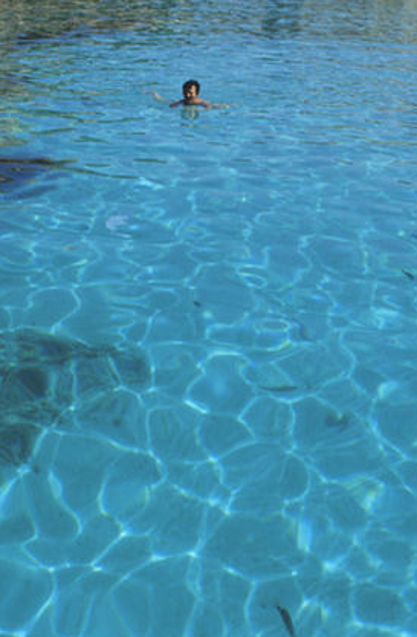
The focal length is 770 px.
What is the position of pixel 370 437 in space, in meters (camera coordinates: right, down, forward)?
(1.25, 0.95, 5.97)

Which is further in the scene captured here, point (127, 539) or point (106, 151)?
point (106, 151)

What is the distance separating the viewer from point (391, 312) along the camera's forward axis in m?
7.76

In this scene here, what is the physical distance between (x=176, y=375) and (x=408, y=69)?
17.7 metres

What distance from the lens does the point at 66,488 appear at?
5.12 m

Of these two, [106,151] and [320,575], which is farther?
[106,151]

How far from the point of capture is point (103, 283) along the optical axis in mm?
7899

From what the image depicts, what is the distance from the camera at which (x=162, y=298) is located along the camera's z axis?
7.69 meters

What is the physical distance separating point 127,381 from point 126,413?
1.43 feet

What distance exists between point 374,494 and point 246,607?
56.6 inches

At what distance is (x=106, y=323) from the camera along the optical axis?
711 centimetres

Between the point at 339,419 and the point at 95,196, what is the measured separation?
550 centimetres

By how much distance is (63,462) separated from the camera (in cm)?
533

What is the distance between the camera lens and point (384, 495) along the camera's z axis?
5.38m

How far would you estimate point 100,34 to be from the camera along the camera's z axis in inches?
983

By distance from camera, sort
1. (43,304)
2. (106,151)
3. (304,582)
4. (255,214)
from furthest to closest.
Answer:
(106,151)
(255,214)
(43,304)
(304,582)

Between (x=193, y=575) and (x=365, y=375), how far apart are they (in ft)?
9.13

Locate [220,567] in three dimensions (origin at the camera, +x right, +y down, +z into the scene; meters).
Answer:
(0.08, 1.57, 4.65)

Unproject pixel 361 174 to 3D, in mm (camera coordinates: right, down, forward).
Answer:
(2209, -2018, 11931)

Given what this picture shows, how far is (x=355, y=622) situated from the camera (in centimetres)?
437

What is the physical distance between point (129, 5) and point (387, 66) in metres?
14.9

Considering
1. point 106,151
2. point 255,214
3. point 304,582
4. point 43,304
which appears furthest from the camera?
point 106,151
